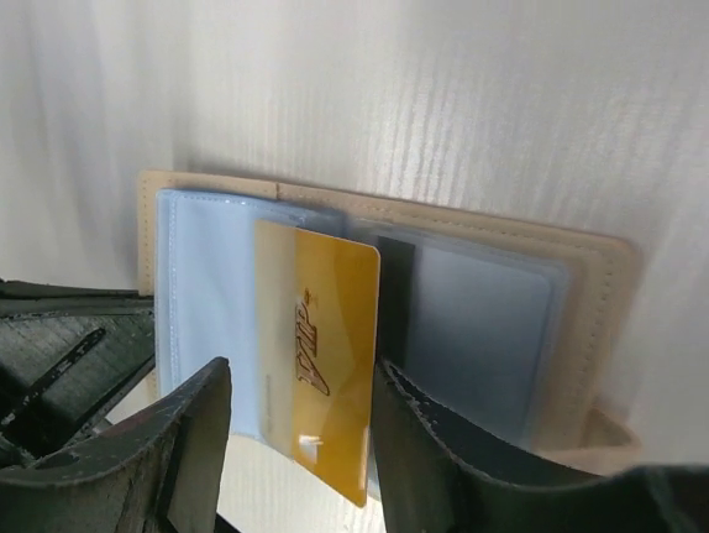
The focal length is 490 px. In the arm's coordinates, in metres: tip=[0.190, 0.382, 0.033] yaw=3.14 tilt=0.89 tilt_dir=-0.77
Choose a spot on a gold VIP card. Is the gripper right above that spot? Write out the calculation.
Gold VIP card: pixel (318, 281)
Spot straight below the gripper: (315, 359)
Offset right in the image ≈ 0.001 m
Offset up in the image ≈ 0.026 m
Image right, in the arm's axes = (cos(yaw), sin(yaw)) = (cos(3.14), sin(3.14)) = (-1.000, 0.002)
Image up, in the arm's axes = (-sin(yaw), cos(yaw)) = (-0.002, -1.000)
Move = offset right × image right + offset up × image up = 0.001 × (-1.000, 0.002) + 0.026 × (-0.002, -1.000) = (-0.001, -0.026) m
Goal = tip + move = (0.190, 0.382) + (-0.001, -0.026) = (0.189, 0.356) m
Distance to move = √((-0.001)² + (-0.026)²) = 0.026 m
Lined up (within 0.02 m)? 0.026 ≥ 0.02, so no
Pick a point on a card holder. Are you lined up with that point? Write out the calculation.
Card holder: pixel (600, 262)
Spot straight below the gripper: (315, 359)
Offset right in the image ≈ 0.071 m
Offset up in the image ≈ 0.041 m
Image right, in the arm's axes = (cos(yaw), sin(yaw)) = (cos(3.14), sin(3.14)) = (-1.000, 0.002)
Image up, in the arm's axes = (-sin(yaw), cos(yaw)) = (-0.002, -1.000)
Move = offset right × image right + offset up × image up = 0.071 × (-1.000, 0.002) + 0.041 × (-0.002, -1.000) = (-0.071, -0.041) m
Goal = tip + move = (0.190, 0.382) + (-0.071, -0.041) = (0.119, 0.341) m
Distance to move = √((-0.071)² + (-0.041)²) = 0.082 m
Lined up (within 0.02 m)? 0.082 ≥ 0.02, so no
